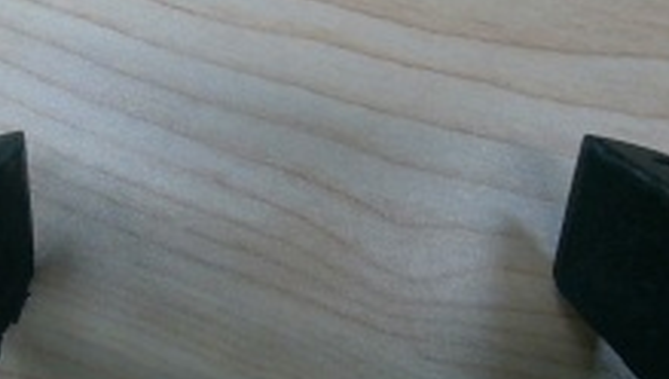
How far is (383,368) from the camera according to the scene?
102 mm

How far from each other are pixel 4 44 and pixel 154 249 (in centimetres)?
4.9

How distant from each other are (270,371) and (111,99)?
5.3cm

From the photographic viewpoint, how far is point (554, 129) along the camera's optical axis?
12.1 cm

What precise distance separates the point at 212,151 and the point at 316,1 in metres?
0.04

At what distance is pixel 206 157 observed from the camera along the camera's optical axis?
0.11 metres

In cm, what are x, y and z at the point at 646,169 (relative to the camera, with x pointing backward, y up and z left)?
(-8.3, 0.3, -3.6)

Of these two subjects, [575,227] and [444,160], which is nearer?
[575,227]

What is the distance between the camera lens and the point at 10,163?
78mm

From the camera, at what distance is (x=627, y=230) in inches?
3.35

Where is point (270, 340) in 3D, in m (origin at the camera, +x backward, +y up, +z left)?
(-0.100, -0.022, 0.010)

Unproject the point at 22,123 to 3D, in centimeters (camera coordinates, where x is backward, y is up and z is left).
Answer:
(-10.7, 1.1, 5.4)

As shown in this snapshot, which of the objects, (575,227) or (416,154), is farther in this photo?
(416,154)

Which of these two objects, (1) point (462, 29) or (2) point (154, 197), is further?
(1) point (462, 29)

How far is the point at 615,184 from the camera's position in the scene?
87 mm

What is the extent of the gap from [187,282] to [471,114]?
0.186 feet

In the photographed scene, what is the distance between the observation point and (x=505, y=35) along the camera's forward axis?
5.03 inches

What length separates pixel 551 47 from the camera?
12.8 centimetres

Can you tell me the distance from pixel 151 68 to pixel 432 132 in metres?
0.05

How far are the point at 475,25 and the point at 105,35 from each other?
2.71 inches

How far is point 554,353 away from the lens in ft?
0.35
